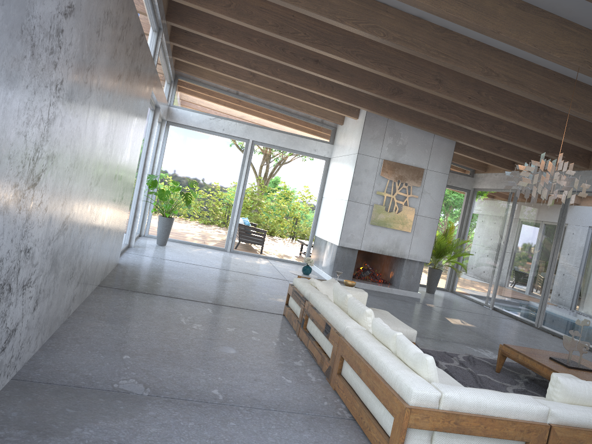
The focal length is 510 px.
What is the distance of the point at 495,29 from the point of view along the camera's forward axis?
5.01m

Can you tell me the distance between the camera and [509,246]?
11.5 m

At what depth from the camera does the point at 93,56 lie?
370 centimetres

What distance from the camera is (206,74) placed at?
11173mm

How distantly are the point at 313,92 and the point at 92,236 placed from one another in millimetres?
5659

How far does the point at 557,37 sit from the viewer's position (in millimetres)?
5146

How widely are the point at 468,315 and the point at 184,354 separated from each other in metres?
6.95

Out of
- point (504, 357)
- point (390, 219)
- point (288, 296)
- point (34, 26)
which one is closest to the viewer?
point (34, 26)

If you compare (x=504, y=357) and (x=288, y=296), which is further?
(x=288, y=296)

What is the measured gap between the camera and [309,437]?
3279 millimetres

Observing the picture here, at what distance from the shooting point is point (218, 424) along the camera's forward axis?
3195 mm

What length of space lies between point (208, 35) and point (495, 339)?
646cm

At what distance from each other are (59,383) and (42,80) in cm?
190

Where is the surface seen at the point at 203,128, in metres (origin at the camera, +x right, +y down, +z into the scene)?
(-2.13, -2.15, 11.75)

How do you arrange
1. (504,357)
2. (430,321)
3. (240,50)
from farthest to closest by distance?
(240,50)
(430,321)
(504,357)

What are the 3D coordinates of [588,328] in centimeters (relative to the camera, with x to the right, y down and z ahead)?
(506, 185, 887)

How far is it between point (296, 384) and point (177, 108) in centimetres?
879

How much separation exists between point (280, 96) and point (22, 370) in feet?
29.8

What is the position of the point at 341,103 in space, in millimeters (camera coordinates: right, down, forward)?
(945, -2463, 10679)

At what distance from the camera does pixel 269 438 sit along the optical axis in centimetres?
315

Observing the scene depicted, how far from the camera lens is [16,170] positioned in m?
2.58

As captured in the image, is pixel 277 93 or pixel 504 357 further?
pixel 277 93

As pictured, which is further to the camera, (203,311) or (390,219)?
(390,219)
